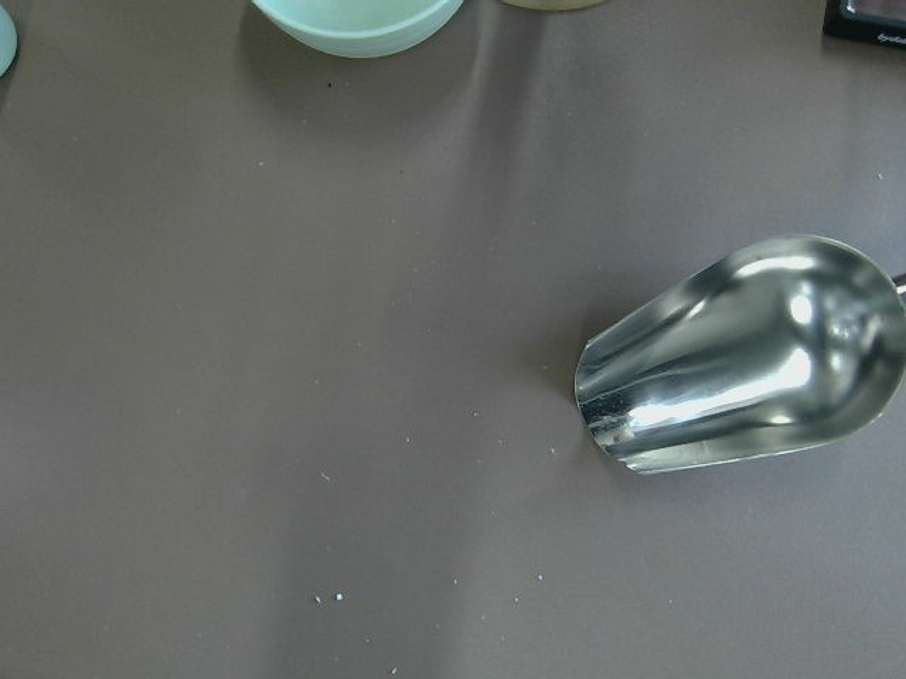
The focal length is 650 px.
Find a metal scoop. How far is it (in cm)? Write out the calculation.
Pixel: (772, 354)
Opposite edges: (726, 257), (762, 456)
Apparent size = √((762 - 726)² + (456 - 257)²) = 202 px
Actual size ≈ 9.6 cm
Depth = focal length × actual size / apparent size = 650 × 9.6 / 202 = 30.9 cm
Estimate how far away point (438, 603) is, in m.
0.330
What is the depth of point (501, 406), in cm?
33.9
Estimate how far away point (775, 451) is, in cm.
30.9
